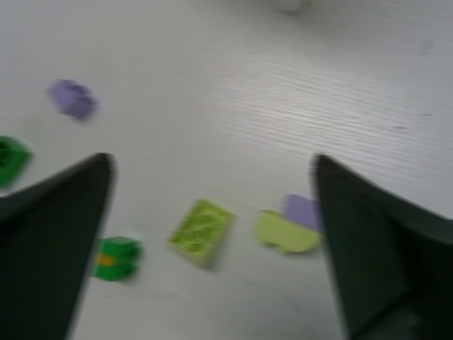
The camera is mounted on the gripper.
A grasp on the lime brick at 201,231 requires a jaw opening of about 36mm.
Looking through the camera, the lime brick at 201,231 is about 304mm away.
